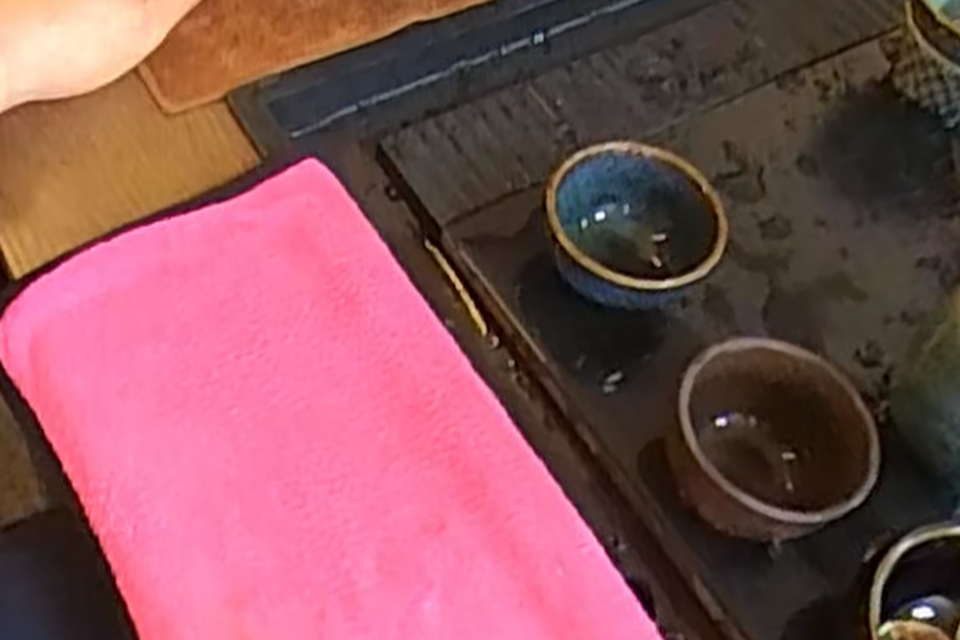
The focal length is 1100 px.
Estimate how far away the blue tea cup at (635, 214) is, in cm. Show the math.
Endpoints: (546, 222), (728, 223)
Physical span: about 6.8 cm
Apparent span = sqrt((728 - 546)^2 + (223 - 222)^2) = 182 px
Depth = focal length * physical span / apparent span = 1100 * 6.8 / 182 = 41.1 cm
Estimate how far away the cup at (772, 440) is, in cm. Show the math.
Endpoints: (665, 439), (879, 439)
Physical span: about 7.0 cm
Apparent span = 879 - 665 = 214 px
Depth = focal length * physical span / apparent span = 1100 * 7.0 / 214 = 36.0 cm
